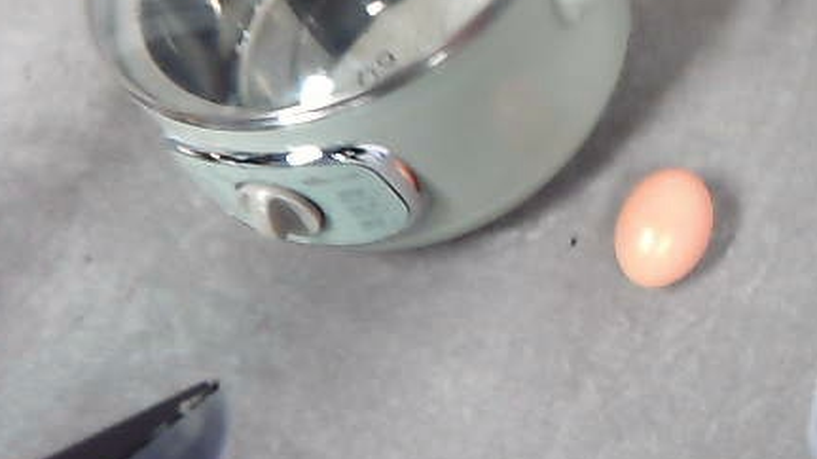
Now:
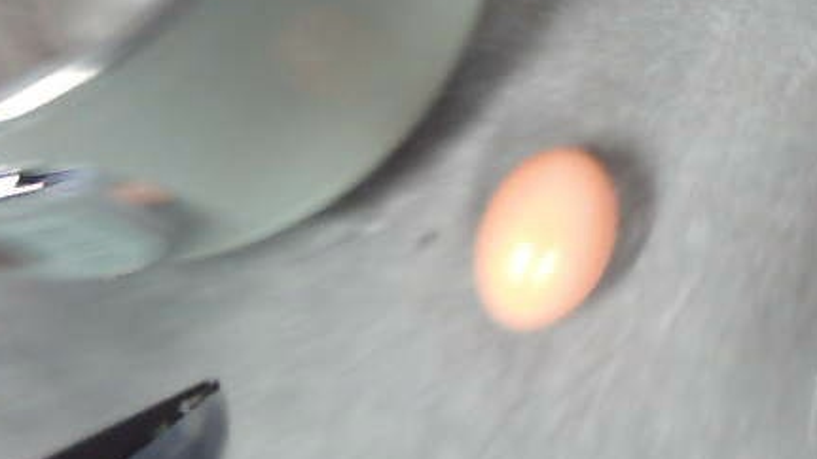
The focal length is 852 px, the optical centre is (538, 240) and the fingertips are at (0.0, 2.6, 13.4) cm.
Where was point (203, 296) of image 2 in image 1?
[415, 282]
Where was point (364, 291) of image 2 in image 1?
[527, 277]
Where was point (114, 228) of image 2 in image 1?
[386, 197]
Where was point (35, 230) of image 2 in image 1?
[334, 193]
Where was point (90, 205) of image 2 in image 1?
[377, 176]
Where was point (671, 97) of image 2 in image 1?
[749, 145]
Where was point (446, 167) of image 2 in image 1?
[587, 194]
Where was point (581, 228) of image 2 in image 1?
[689, 217]
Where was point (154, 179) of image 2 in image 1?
[416, 164]
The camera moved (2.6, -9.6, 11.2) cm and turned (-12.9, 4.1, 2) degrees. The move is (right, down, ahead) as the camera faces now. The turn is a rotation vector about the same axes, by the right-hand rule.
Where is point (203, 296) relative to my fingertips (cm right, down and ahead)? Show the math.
Same point in image 1: (415, 282)
Lens distortion: small
With the camera's turn undone = (415, 282) rotated by (12.9, -4.1, -2) degrees = (348, 93)
Shift in y = 93 - 296 = -203 px
Pixels from centre = 93 - 240 = -147 px
Depth = (focal length · move down - pixels from centre · move ahead) / shift = (852 · (-9.6) - (-147) · 11.2) / (-203) = (-8179.2 - (-1646.4)) / (-203) = -6532.8 / (-203) = 32.2 cm
Right of the camera = (x - centre x) · depth / focal length = (203 - 538) · 32.2 / 852 = -12.7 cm
Down from the camera = (y - centre y) · depth / focal length = (296 - 240) · 32.2 / 852 = 2.1 cm
From the fingertips = (right, down, depth) - fingertips = (-12.7, 2.1, 32.2) - (0.0, 2.6, 13.4) = (-12.7, -0.5, 18.8) cm
Is that point where the fingertips would close? no
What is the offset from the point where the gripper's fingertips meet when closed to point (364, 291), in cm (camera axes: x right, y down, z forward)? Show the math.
Same point in image 1: (527, 277)
Lens distortion: small
With the camera's turn undone = (527, 277) rotated by (12.9, -4.1, -2) degrees = (463, 85)
Shift in y = 85 - 291 = -206 px
Pixels from centre = 85 - 240 = -155 px
Depth = (focal length · move down - pixels from centre · move ahead) / shift = (852 · (-9.6) - (-155) · 11.2) / (-206) = (-8179.2 - (-1736)) / (-206) = -6443.2 / (-206) = 31.3 cm
Right of the camera = (x - centre x) · depth / focal length = (364 - 538) · 31.3 / 852 = -6.4 cm
Down from the camera = (y - centre y) · depth / focal length = (291 - 240) · 31.3 / 852 = 1.9 cm
From the fingertips = (right, down, depth) - fingertips = (-6.4, 1.9, 31.3) - (0.0, 2.6, 13.4) = (-6.4, -0.7, 17.9) cm
Is that point where the fingertips would close? no
